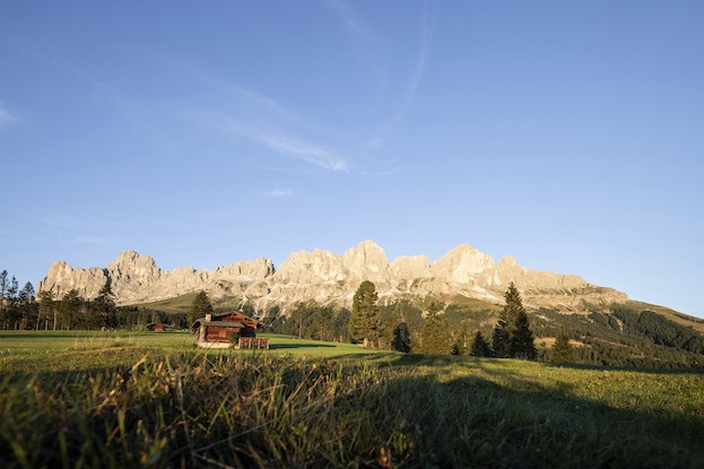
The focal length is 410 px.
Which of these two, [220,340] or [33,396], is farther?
[220,340]

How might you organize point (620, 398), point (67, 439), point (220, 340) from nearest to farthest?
point (67, 439), point (620, 398), point (220, 340)

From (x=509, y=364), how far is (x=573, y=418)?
2385 centimetres

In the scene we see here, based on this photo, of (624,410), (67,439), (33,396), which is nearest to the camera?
(67,439)

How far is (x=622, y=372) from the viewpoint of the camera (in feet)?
70.7

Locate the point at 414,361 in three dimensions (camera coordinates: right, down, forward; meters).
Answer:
(4.66, 9.49, 30.41)

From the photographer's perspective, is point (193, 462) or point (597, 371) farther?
point (597, 371)

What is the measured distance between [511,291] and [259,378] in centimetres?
6969

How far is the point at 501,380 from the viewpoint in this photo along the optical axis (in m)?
16.1

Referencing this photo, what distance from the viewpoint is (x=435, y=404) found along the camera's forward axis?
4742 mm

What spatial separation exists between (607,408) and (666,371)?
18605 mm

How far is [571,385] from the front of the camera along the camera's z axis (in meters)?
16.0

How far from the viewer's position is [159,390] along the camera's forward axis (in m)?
3.70

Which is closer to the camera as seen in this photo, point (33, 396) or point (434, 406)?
point (33, 396)

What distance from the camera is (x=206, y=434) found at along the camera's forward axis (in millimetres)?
3215

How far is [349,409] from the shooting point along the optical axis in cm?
422

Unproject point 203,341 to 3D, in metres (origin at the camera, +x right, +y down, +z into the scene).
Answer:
(-19.16, 13.89, 52.47)

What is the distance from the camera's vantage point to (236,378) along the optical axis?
4441 mm

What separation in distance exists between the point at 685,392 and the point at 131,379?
17.2 m

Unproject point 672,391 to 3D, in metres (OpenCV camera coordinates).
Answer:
(11.19, 5.48, 14.14)

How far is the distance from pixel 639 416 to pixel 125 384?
10.6 m

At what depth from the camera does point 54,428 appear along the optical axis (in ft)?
8.48

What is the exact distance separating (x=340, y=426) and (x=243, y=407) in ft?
2.91
